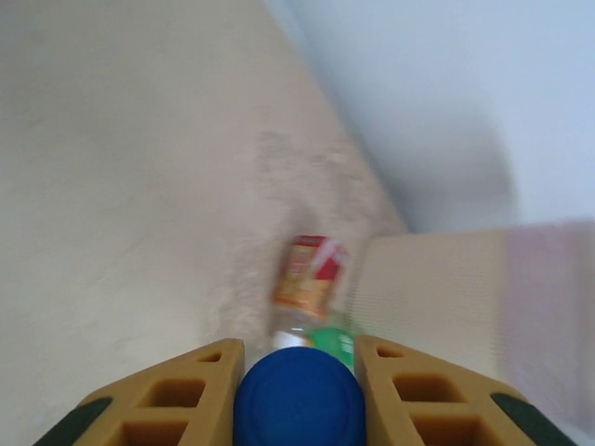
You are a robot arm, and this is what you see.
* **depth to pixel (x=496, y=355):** 412 millimetres
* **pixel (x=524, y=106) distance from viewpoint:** 552 millimetres
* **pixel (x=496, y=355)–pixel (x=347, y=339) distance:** 171 millimetres
